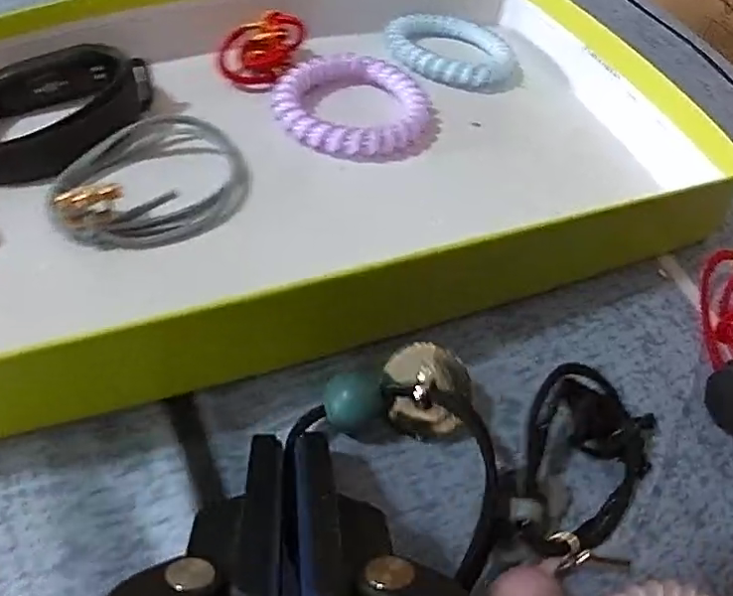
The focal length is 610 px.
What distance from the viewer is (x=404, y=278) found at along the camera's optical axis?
12.8 centimetres

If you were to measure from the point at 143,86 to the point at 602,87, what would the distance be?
6.84 inches

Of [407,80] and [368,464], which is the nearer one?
[368,464]

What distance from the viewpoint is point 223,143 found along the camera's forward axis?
0.18m

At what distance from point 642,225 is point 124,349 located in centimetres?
13.4

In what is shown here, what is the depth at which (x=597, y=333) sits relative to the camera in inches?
6.29

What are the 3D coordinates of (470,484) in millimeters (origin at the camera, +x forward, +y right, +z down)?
(128, 23, 40)

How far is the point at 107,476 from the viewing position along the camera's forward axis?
0.12 m

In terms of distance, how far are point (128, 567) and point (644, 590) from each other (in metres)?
0.11

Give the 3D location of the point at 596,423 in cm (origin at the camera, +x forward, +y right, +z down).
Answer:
(13.5, 5.5, 2.9)

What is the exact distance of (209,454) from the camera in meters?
0.12

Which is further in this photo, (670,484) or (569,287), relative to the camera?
(569,287)

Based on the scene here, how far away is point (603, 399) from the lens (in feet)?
0.45

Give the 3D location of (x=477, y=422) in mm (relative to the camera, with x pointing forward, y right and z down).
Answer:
(126, 24, 26)

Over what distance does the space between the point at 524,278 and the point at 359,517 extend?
0.270 ft

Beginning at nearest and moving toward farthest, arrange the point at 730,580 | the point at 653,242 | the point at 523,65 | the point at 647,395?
the point at 730,580 < the point at 647,395 < the point at 653,242 < the point at 523,65

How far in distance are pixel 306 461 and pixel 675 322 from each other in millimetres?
124

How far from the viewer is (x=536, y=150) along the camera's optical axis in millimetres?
205

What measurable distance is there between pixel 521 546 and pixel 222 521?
0.07 metres

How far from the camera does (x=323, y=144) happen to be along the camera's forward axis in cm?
18.4

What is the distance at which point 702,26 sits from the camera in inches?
23.42

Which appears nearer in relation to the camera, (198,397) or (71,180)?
(198,397)

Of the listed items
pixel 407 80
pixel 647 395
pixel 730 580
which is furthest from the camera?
pixel 407 80
